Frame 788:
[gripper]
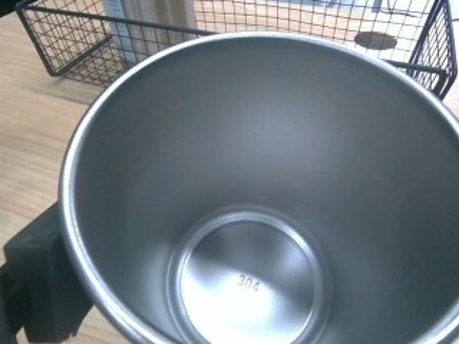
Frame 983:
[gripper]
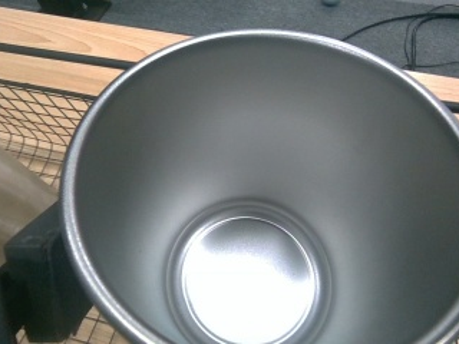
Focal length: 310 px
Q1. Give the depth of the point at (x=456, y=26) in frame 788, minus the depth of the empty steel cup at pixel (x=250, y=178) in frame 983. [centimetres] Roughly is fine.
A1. 27 cm.

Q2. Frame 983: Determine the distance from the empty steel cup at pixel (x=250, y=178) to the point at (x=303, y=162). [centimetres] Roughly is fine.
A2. ~2 cm.

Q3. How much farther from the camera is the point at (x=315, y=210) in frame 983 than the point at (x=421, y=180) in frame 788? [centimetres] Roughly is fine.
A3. 3 cm.

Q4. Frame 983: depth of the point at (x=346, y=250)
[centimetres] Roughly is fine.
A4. ~10 cm.

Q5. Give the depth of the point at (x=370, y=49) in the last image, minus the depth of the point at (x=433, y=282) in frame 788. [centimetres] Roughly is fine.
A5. 112 cm.

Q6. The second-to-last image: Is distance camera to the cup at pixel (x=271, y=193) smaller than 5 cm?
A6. Nope.

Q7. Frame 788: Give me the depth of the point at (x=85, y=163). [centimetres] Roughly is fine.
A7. ~7 cm.

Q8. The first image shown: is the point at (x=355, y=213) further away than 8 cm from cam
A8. Yep.

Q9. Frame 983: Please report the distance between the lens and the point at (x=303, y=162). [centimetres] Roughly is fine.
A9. ~11 cm.

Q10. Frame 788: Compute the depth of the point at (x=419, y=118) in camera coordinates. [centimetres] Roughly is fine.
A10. ~8 cm.

